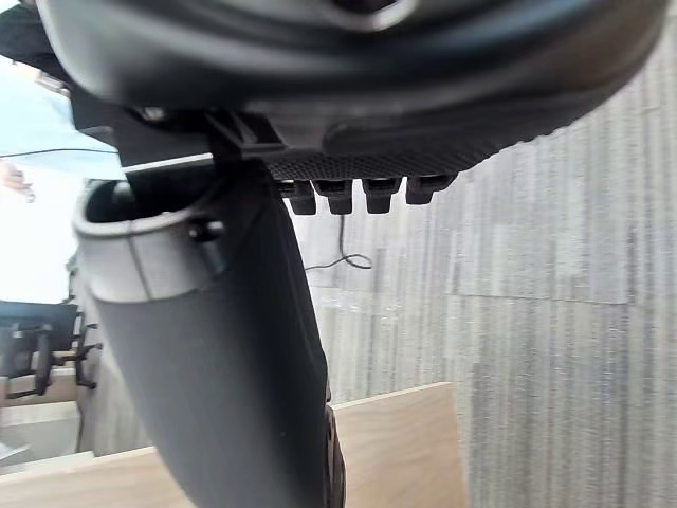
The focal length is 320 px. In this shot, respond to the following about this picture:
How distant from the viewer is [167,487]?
0.21m

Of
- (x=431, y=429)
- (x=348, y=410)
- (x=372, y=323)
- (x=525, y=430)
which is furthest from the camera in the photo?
(x=372, y=323)

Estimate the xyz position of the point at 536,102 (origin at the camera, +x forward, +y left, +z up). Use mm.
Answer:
(48, -28, 23)

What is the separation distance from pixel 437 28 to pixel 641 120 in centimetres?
72.7

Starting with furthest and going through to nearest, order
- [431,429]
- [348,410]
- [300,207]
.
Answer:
1. [431,429]
2. [348,410]
3. [300,207]

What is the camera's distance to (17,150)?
10.3 cm

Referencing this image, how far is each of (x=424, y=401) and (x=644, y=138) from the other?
563mm

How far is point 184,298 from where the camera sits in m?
0.05

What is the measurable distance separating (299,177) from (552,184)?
0.69m

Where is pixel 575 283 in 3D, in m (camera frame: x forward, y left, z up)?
(0.563, -0.404, -0.043)

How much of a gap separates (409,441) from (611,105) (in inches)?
26.04

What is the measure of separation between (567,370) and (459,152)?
0.64 meters

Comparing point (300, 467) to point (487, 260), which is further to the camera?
point (487, 260)

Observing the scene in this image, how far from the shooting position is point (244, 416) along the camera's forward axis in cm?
5.7

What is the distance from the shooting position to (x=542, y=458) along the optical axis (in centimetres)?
55.3

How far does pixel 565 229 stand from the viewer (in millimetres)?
590

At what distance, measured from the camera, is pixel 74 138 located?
3.74 inches

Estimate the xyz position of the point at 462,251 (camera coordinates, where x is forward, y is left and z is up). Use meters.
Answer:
(0.727, -0.266, 0.016)

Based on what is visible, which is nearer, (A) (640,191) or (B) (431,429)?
(B) (431,429)

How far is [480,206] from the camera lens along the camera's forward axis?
28.05 inches

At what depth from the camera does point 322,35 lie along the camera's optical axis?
0.04m

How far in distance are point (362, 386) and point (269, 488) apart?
854 millimetres

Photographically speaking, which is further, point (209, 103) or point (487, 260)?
point (487, 260)
